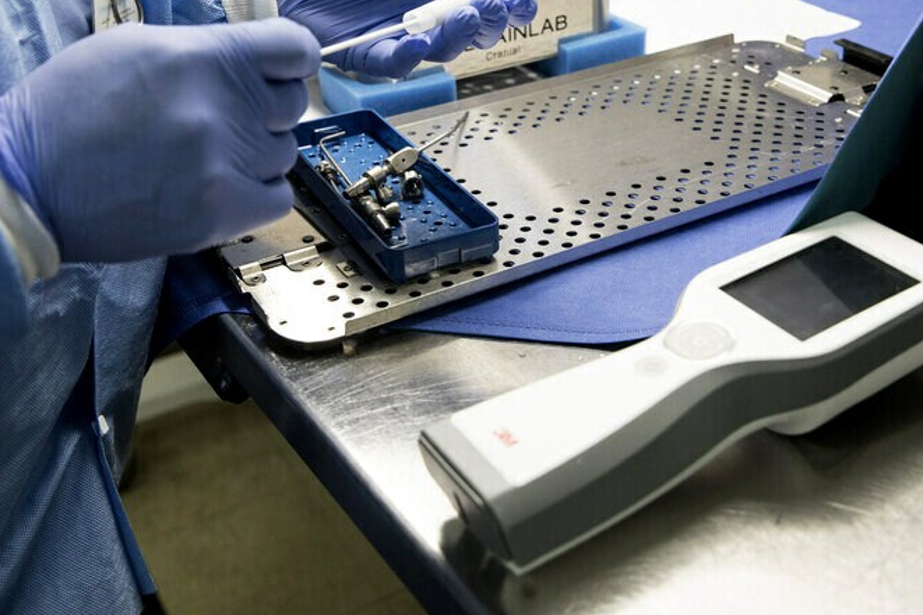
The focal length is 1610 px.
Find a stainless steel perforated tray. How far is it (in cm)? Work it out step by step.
Pixel: (576, 175)
Opposite edges: (243, 288), (862, 71)
Span in the image = √((862 − 243)² + (288 − 71)²) = 656 px
True span ≈ 40.3 cm
Distance = focal length × true span ÷ span in the image = 1610 × 40.3 ÷ 656 = 98.9 cm
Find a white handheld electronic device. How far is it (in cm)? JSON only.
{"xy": [703, 382], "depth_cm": 71.8}
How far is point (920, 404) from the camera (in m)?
0.77
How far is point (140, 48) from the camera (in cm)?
75.4
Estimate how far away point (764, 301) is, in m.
0.77
